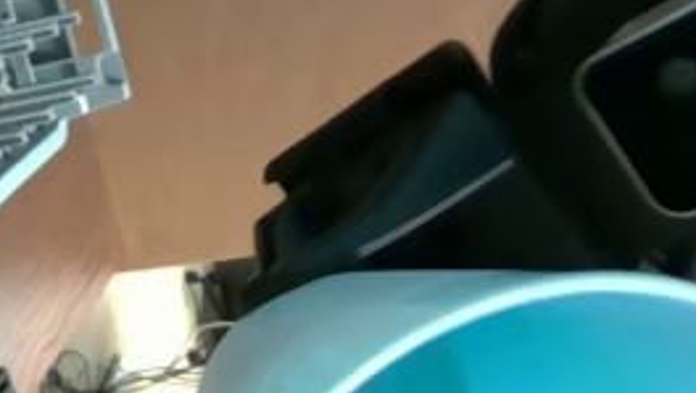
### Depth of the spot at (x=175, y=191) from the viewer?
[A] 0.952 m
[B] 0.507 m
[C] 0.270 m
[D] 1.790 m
[A] 0.952 m

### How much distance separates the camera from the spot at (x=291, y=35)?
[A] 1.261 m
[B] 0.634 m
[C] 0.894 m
[C] 0.894 m

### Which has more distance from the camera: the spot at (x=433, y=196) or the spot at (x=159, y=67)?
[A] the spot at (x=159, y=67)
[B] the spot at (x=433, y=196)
[A] the spot at (x=159, y=67)

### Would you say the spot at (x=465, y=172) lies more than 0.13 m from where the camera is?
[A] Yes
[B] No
[A] Yes

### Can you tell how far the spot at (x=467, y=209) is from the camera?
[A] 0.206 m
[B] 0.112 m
[A] 0.206 m

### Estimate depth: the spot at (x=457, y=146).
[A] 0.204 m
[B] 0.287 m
[A] 0.204 m

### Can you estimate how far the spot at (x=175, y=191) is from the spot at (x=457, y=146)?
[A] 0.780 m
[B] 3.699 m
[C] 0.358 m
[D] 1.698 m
[A] 0.780 m

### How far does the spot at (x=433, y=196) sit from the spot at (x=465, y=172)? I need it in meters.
0.010 m

